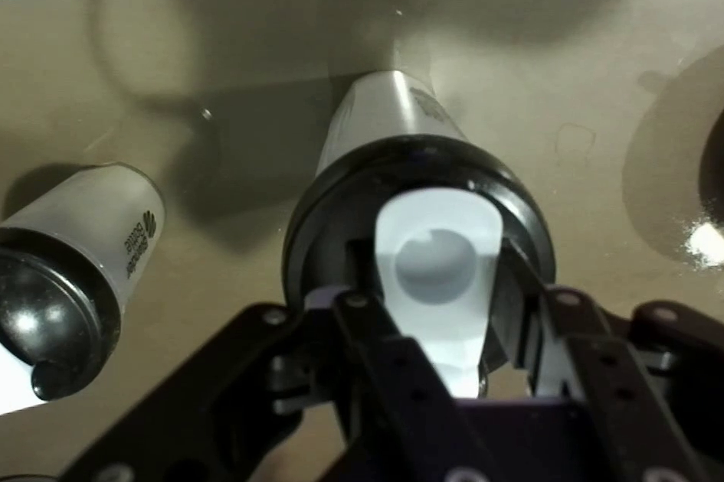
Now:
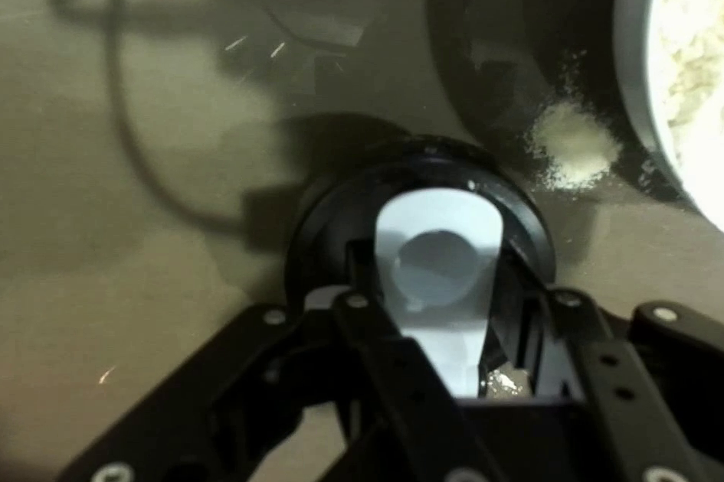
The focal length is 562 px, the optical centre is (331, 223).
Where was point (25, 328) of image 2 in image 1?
hidden
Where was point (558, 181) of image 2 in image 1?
[712, 265]
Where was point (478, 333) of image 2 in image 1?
moved
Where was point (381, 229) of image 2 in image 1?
moved
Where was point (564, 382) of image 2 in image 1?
on the gripper
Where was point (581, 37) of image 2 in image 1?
[715, 193]
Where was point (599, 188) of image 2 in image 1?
out of view
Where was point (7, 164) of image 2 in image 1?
hidden
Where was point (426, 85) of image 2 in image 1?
[627, 233]
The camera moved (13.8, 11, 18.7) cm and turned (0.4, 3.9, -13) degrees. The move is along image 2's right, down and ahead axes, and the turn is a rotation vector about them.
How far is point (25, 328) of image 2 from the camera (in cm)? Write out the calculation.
Same point in image 1: hidden, so can't triangulate
Depth ≈ 29.6 cm
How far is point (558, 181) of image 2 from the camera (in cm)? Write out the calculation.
Same point in image 1: (712, 265)
Lens distortion: small
With the camera's turn undone = (712, 265) rotated by (-0.4, -3.9, 13) degrees = (641, 344)
Parallax in y = 344 - 181 = 163 px
Pixels from centre = 344 - 223 = 121 px
Depth = (focal length × move down - pixels from centre × move ahead) / parallax = (562 × 11 - 121 × 18.7) / 163 = (6182 - 2262.7) / 163 = 3919.3 / 163 = 24.0 cm
